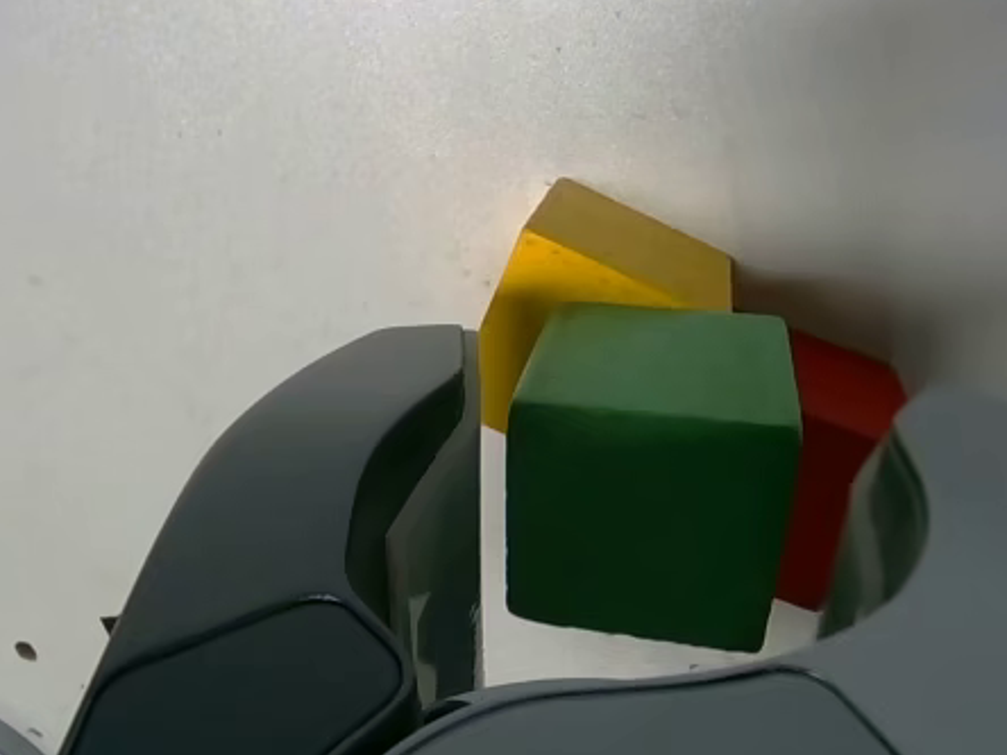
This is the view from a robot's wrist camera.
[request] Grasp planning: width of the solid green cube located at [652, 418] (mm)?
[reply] 37
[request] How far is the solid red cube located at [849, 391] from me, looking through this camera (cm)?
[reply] 17
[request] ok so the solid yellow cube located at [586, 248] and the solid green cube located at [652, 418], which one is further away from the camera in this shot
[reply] solid yellow cube
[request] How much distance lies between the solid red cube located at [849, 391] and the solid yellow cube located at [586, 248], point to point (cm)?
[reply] 6
